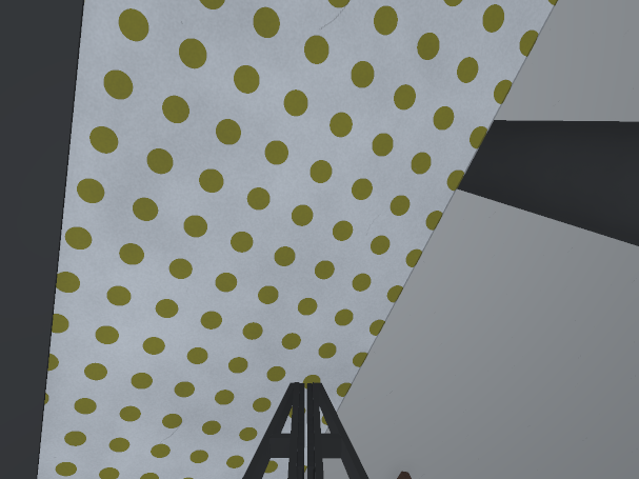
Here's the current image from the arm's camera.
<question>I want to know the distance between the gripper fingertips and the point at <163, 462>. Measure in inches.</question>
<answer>The fingertips are 3.2 inches from the point at <163, 462>.</answer>
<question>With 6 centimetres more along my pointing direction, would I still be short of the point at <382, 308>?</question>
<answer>no</answer>
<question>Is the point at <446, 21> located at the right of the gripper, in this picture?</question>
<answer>yes</answer>
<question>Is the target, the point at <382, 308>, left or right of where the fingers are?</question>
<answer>I'd say right.</answer>
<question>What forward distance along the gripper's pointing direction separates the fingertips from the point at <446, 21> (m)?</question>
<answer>Roughly 0.009 metres.</answer>
